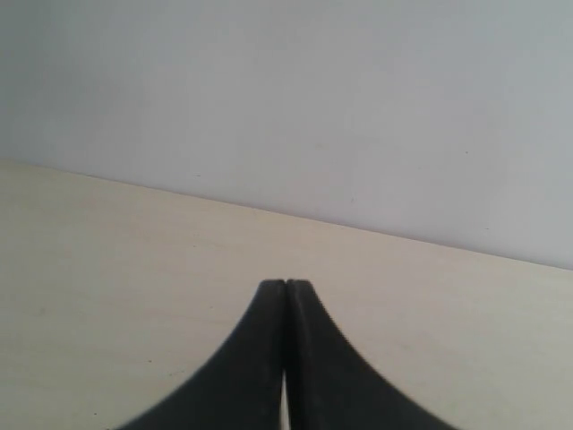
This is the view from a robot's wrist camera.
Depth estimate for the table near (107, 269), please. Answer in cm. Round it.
Roughly 48 cm
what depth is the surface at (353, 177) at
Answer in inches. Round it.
Roughly 28 in
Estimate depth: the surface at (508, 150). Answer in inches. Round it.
Roughly 28 in
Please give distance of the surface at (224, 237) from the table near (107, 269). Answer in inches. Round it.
Roughly 6 in
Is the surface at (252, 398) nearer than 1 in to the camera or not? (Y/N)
N
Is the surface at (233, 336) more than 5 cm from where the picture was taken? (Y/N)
Y
